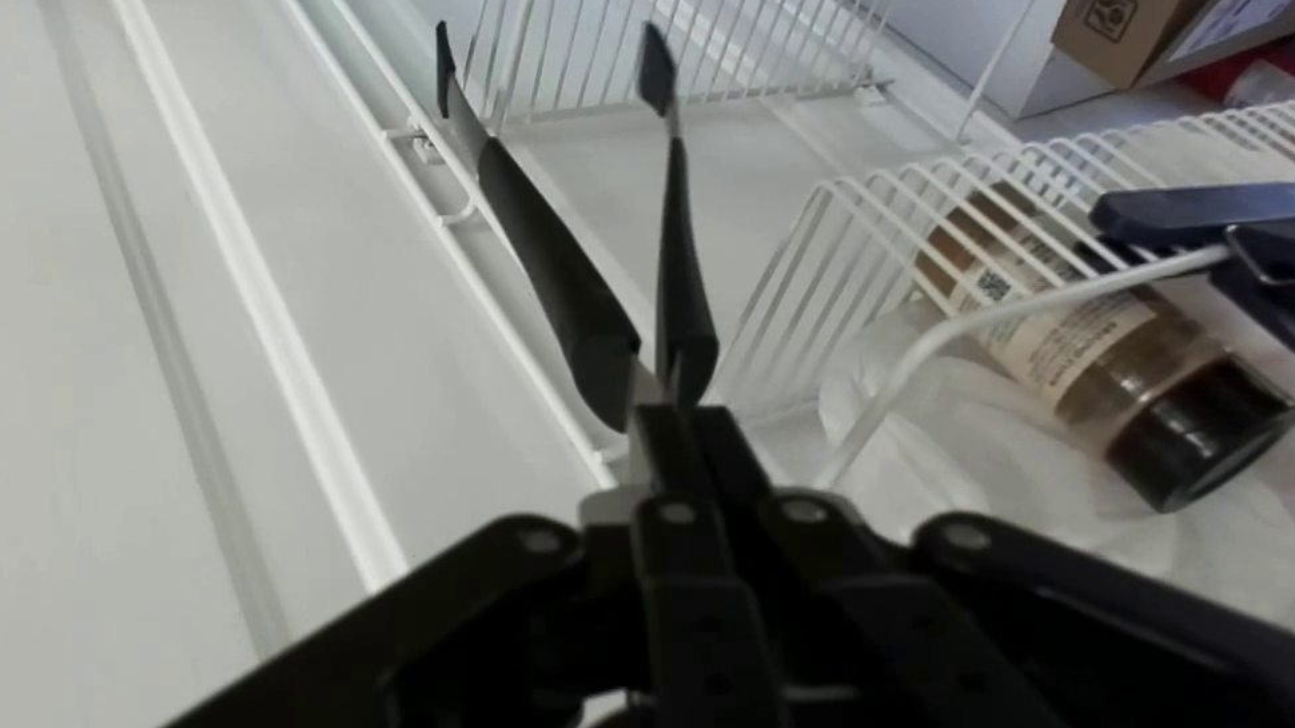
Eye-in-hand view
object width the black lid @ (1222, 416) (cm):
2.9
